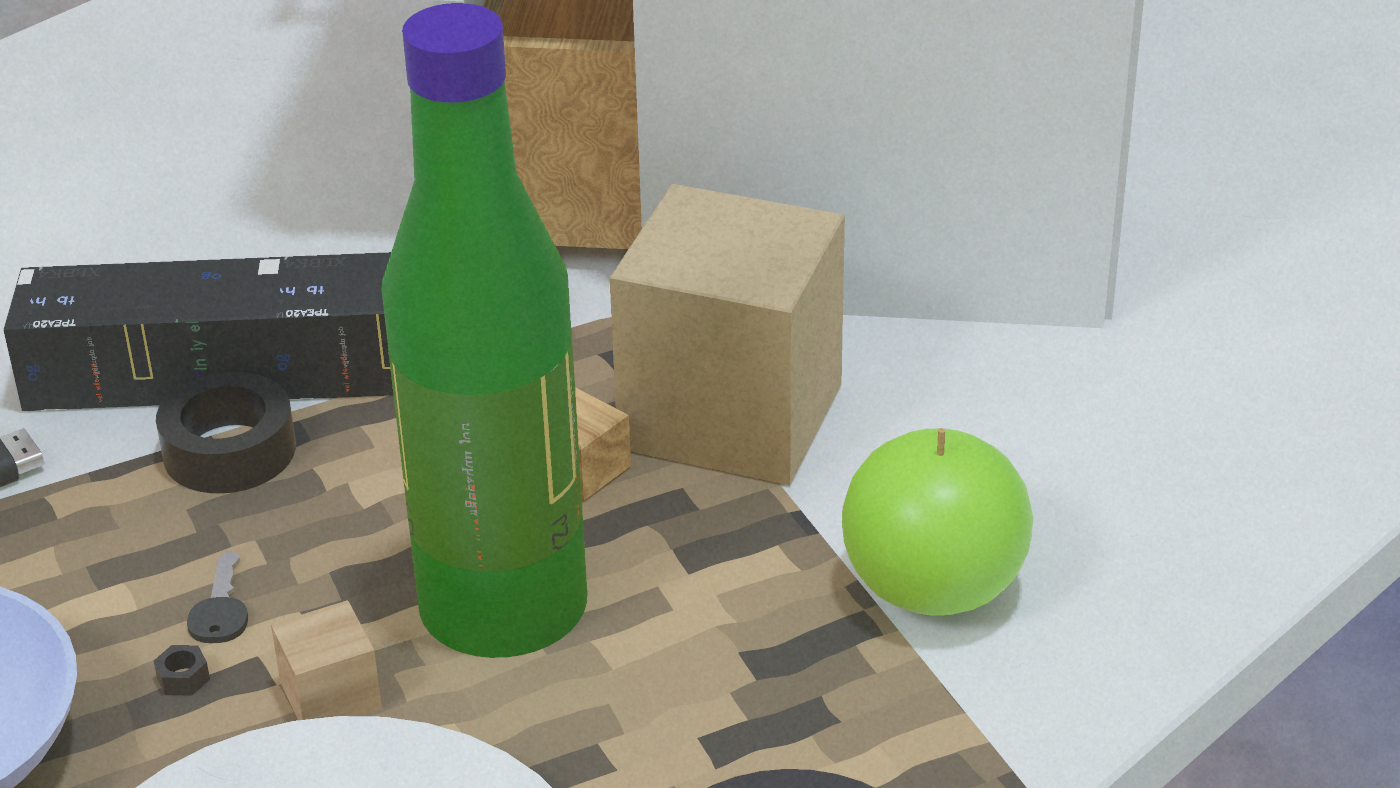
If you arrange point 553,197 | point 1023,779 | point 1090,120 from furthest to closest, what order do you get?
point 553,197
point 1090,120
point 1023,779

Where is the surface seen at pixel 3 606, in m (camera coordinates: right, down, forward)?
(-0.237, 0.072, 0.869)

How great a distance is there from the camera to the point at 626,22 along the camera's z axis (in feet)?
3.937

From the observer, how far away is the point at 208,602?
904 millimetres

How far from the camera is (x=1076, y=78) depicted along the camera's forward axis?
37.79 inches

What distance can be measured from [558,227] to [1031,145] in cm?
20.1

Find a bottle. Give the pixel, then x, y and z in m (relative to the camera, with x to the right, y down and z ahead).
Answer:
[481,360], at (-0.069, -0.011, 0.805)

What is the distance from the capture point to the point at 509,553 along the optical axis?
33.66 inches

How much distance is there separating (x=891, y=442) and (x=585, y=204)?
0.716ft

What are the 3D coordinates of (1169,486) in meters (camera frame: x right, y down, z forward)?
(0.174, 0.034, 0.950)

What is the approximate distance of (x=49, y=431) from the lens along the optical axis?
0.988 meters

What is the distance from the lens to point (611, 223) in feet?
3.445

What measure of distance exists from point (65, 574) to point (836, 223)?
0.308 meters

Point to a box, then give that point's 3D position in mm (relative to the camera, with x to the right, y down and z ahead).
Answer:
[729,331], at (11, -22, 918)

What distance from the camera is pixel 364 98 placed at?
1.180 meters

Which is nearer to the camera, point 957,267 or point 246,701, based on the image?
point 246,701

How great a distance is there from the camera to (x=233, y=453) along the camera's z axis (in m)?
0.946

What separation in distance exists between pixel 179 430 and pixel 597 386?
6.40 inches

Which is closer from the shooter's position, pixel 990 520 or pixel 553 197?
pixel 990 520
